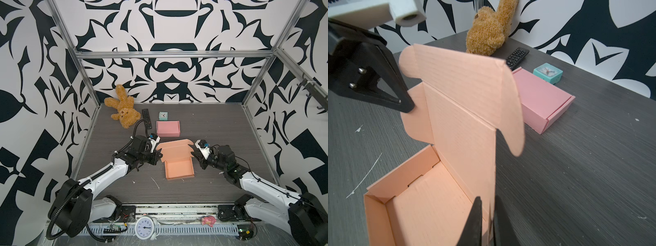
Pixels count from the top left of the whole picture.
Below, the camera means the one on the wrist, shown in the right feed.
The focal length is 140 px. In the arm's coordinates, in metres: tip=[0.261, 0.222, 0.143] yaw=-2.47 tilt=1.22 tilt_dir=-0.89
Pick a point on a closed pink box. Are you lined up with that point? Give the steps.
Closed pink box: at (540, 100)
Going straight down, the gripper lands at: (488, 232)
Offset right in the image ≈ 0.116 m
Offset up in the image ≈ 0.208 m
Image right, in the arm's axes = (cos(yaw), sin(yaw)) = (cos(-2.47), sin(-2.47)) = (-0.783, -0.622)
Image up, in the arm's axes = (-sin(yaw), cos(yaw)) = (0.622, -0.783)
Move = offset right × image right + offset up × image up = 0.116 × (-0.783, -0.622) + 0.208 × (0.622, -0.783) = (0.039, -0.235) m
New position = tip + move = (0.261, 0.222) + (0.039, -0.235) = (0.300, -0.013) m
Distance to move = √(0.039² + (-0.235)²) = 0.238 m
Lined up (within 0.02 m)? 0.238 ≥ 0.02, so no
